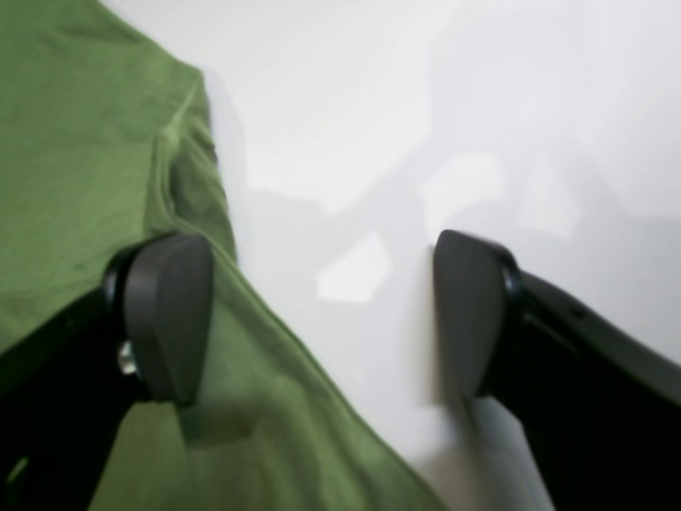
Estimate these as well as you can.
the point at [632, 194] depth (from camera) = 4.1 in.
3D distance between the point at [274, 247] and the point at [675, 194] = 4.3 in.
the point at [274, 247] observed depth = 5.0 in.
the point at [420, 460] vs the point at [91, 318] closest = The point at [91, 318].
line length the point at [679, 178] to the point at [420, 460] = 4.1 in.
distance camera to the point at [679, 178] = 4.0 in.
